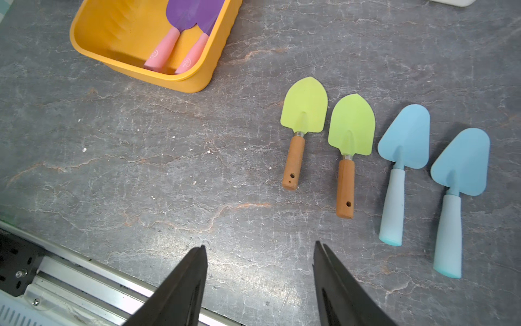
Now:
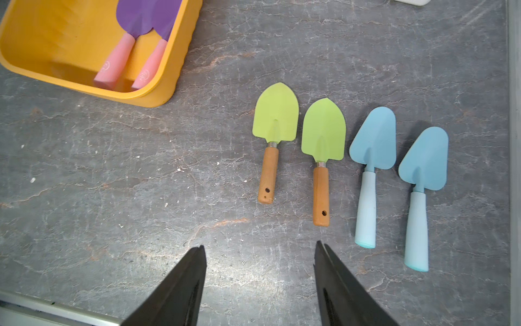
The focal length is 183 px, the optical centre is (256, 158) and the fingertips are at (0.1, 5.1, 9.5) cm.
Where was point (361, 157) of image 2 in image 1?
[390, 155]
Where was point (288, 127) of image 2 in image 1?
[316, 119]
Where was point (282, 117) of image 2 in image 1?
[310, 109]
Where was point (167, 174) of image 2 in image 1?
[198, 155]
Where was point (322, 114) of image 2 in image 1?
[351, 109]
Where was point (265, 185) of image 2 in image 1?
[290, 171]
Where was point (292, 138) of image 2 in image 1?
[319, 130]
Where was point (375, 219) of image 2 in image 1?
[403, 219]
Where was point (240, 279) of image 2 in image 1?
[258, 261]
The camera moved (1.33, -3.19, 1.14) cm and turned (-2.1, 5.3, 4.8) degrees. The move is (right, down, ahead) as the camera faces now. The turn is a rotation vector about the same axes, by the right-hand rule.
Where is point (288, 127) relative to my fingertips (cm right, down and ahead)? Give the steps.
Same point in image 1: (316, 119)
Lens distortion: small
With the camera's turn undone = (316, 119) rotated by (2.1, -5.3, -4.8) degrees = (295, 109)
Parallax in y = 109 - 127 = -18 px
Pixels from centre = 109 - 158 = -49 px
Depth = (focal length × move down - pixels from centre × move ahead) / parallax = (183 × (-3.19) - (-49) × 1.14) / (-18) = (-583.77 - (-55.86)) / (-18) = -527.91 / (-18) = 29.3 cm
Right of the camera ≈ 5.2 cm
Down from the camera ≈ -4.6 cm
Offset = (right, down, depth) - fingertips = (5.2, -4.6, 29.3) - (0.1, 5.1, 9.5) = (5.1, -9.7, 19.8) cm
Is that point where the fingertips would close? no
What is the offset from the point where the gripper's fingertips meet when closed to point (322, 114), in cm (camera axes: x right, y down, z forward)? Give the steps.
Same point in image 1: (351, 109)
Lens distortion: small
With the camera's turn undone = (351, 109) rotated by (2.1, -5.3, -4.8) degrees = (327, 97)
Parallax in y = 97 - 114 = -17 px
Pixels from centre = 97 - 158 = -61 px
Depth = (focal length × move down - pixels from centre × move ahead) / parallax = (183 × (-3.19) - (-61) × 1.14) / (-17) = (-583.77 - (-69.54)) / (-17) = -514.23 / (-17) = 30.2 cm
Right of the camera ≈ 10.9 cm
Down from the camera ≈ -6.8 cm
Offset = (right, down, depth) - fingertips = (10.9, -6.8, 30.2) - (0.1, 5.1, 9.5) = (10.8, -11.9, 20.7) cm
Is that point where the fingertips would close? no
